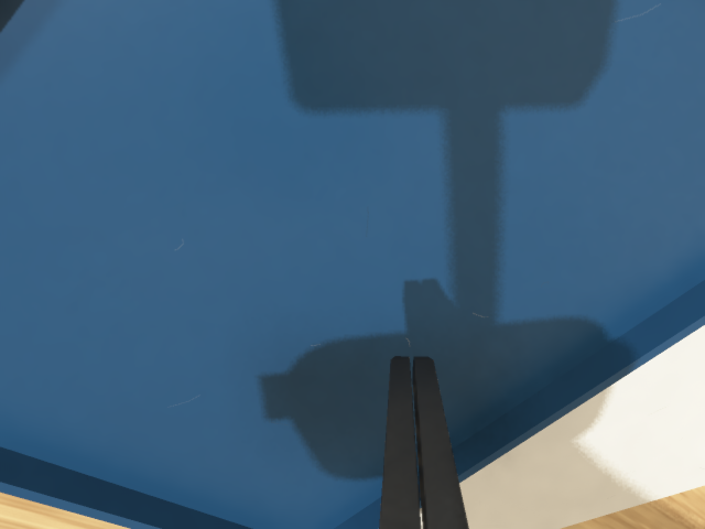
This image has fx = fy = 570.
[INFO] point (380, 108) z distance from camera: 14.0 centimetres
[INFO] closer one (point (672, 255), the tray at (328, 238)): The tray at (328, 238)
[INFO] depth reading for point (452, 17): 13.0 centimetres
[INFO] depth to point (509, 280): 18.5 centimetres
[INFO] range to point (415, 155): 15.0 centimetres
